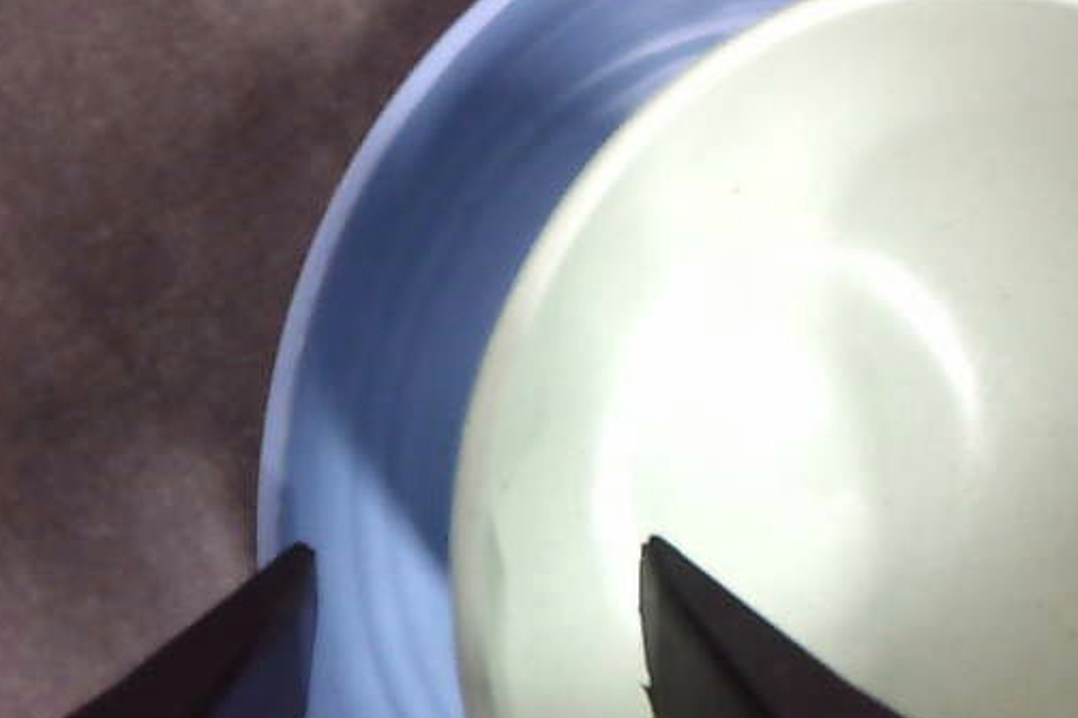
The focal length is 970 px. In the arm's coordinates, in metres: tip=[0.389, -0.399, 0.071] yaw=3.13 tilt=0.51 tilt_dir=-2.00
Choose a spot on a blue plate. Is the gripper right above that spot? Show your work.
Blue plate: at (448, 193)
Where the gripper would land: (488, 569)
Gap right in the image ≈ -0.001 m
Gap up in the image ≈ 0.054 m
Image right, in the arm's axes = (cos(yaw), sin(yaw)) = (cos(3.13), sin(3.13)) = (-1.000, 0.012)
Image up, in the arm's axes = (-sin(yaw), cos(yaw)) = (-0.012, -1.000)
Move = gap right · image right + gap up · image up = -0.001 · (-1.000, 0.012) + 0.054 · (-0.012, -1.000) = (0.000, -0.054) m
Target = tip + move = (0.389, -0.399) + (0.000, -0.054) = (0.389, -0.453) m
Length of the move = √(0.000² + (-0.054)²) = 0.054 m
Lined up (within 0.02 m)? 0.054 ≥ 0.02, so no
